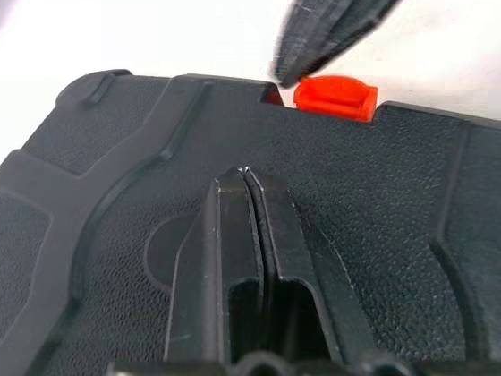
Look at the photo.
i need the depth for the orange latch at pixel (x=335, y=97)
Looks like 11.6 centimeters.
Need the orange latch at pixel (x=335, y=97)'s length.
2.6 centimeters end to end.
